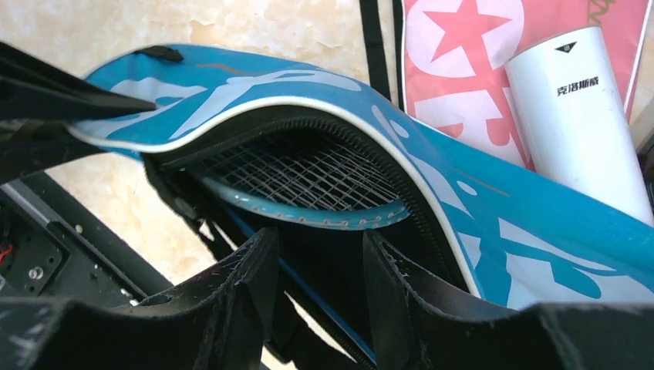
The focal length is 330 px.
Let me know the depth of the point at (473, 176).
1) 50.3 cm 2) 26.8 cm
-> 2
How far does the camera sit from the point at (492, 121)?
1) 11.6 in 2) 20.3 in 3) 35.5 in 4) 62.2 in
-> 1
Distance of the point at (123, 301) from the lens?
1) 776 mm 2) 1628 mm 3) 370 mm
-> 3
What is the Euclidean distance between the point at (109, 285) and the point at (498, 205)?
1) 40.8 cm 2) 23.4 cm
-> 1
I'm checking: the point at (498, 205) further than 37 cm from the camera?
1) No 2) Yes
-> 1
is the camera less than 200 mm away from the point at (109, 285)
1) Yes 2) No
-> 2
